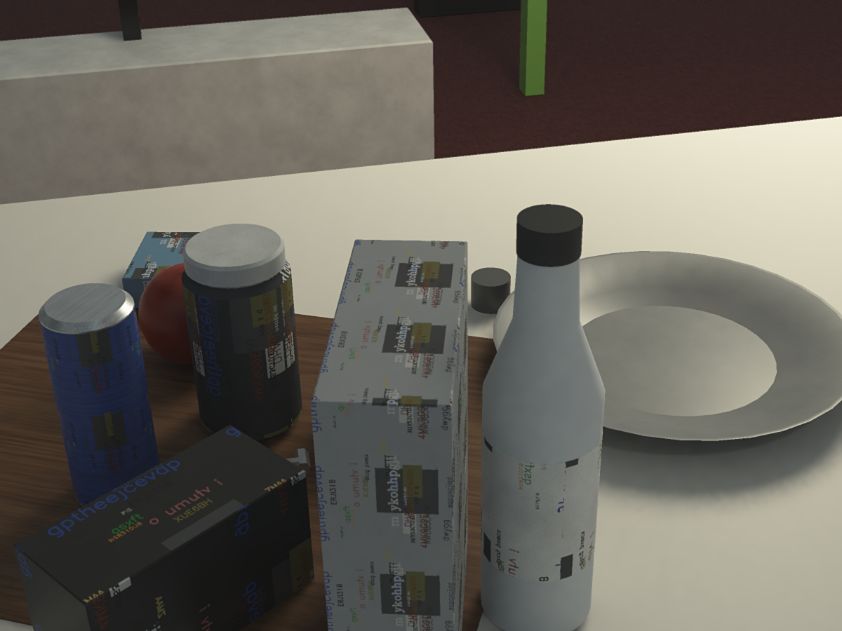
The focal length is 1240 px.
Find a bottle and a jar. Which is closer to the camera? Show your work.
Bottle: at (542, 439), depth ≈ 58.7 cm
Jar: at (242, 329), depth ≈ 75.7 cm
Compare the depths: 58.7 < 75.7
Answer: bottle
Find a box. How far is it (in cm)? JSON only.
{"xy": [395, 439], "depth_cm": 50.6}
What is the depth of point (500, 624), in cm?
65.8
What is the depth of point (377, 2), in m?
3.886
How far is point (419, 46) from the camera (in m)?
2.384
